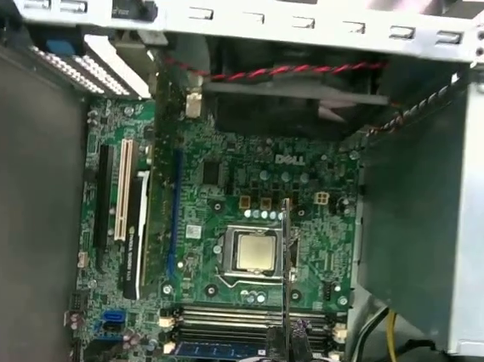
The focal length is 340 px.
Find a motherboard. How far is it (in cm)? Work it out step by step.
Position in the image: (179, 257)
Endpoints: (82, 219), (353, 248)
Size in the image = √((353 − 82)² + (248 − 219)²) = 273 px
Actual size ≈ 24.4 cm
Distance from the camera = focal length × actual size ÷ size in the image = 340 × 24.4 ÷ 273 = 30.4 cm
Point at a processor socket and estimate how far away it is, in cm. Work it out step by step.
Position in the image: (252, 252)
Endpoints: (250, 277), (252, 226)
Size in the image = √((252 − 250)² + (277 − 226)²) = 51 px
Actual size ≈ 4.5 cm
Distance from the camera = focal length × actual size ÷ size in the image = 340 × 4.5 ÷ 51 = 30.0 cm
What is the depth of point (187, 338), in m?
0.293
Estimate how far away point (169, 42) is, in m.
0.159
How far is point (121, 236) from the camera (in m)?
0.290
